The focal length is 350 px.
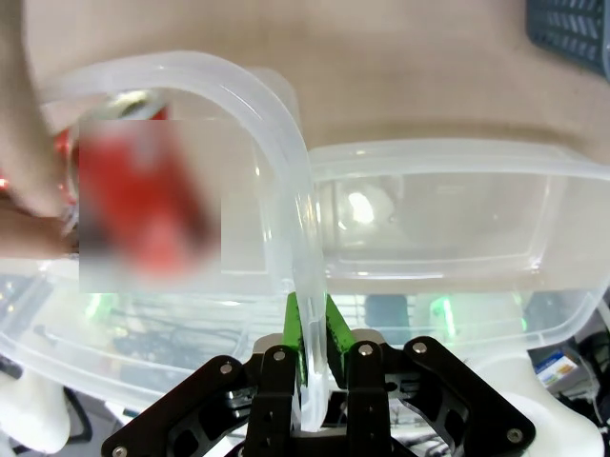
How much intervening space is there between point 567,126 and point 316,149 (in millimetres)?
257

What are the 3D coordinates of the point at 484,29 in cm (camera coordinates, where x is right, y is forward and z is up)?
(15.1, 22.8, 17.4)

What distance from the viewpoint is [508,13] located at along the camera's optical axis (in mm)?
215

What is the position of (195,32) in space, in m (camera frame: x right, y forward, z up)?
(-0.095, 0.254, 0.176)

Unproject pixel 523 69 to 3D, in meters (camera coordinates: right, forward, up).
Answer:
(0.195, 0.241, 0.150)

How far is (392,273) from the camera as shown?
0.385 meters

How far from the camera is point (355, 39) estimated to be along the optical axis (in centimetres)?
25.0

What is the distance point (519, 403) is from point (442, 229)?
0.269 metres

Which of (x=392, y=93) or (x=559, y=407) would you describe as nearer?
(x=392, y=93)

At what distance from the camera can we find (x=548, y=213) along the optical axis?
1.054 ft

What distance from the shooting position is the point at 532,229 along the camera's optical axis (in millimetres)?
336

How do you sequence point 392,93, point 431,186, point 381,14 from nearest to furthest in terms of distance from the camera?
point 381,14, point 392,93, point 431,186

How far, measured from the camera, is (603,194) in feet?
0.971

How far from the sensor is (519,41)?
0.744ft

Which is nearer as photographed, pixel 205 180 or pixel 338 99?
pixel 338 99

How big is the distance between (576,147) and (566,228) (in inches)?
4.16

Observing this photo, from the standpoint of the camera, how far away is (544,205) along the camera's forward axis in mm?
316

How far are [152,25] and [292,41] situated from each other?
0.129 metres

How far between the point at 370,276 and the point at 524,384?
0.911ft

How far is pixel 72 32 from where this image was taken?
24.8 centimetres

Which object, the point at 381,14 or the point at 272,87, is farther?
the point at 272,87

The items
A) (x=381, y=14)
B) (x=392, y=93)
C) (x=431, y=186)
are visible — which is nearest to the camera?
(x=381, y=14)

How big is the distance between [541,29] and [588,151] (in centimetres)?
15.3
